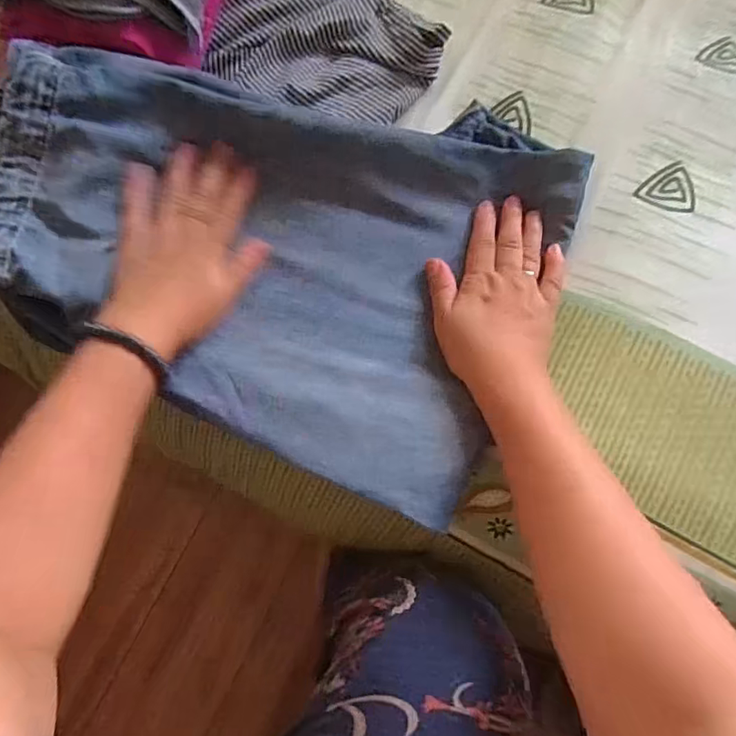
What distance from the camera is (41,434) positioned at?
27.7cm

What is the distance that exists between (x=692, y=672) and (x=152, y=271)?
406mm

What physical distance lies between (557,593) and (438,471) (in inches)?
4.29

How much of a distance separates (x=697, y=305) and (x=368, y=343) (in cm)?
26.1

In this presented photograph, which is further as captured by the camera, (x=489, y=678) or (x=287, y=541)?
(x=287, y=541)

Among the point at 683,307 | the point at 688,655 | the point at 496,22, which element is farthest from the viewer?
the point at 496,22

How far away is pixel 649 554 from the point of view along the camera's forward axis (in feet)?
0.954

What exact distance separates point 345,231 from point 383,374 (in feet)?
0.404

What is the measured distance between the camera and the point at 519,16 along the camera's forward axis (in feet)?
1.661

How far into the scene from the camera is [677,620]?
26.6cm

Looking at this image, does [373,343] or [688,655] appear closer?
[688,655]

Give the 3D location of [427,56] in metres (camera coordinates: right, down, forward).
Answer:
(0.047, -0.265, 0.456)

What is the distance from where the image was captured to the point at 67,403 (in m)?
0.291

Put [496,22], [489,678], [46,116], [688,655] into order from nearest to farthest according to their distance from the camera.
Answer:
[688,655] → [489,678] → [46,116] → [496,22]

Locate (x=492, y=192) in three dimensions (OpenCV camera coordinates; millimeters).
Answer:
(102, -146, 447)

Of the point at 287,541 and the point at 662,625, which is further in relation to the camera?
the point at 287,541

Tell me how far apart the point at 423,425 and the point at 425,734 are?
0.646 feet

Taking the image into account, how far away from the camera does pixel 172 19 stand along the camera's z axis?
39.5 cm

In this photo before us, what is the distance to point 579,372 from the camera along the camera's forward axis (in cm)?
41.8

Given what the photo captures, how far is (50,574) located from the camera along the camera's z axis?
25.5 cm

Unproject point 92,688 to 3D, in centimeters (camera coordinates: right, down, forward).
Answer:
(-41.8, 48.4, 71.7)

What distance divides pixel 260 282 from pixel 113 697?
705 millimetres

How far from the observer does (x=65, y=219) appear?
1.234 feet
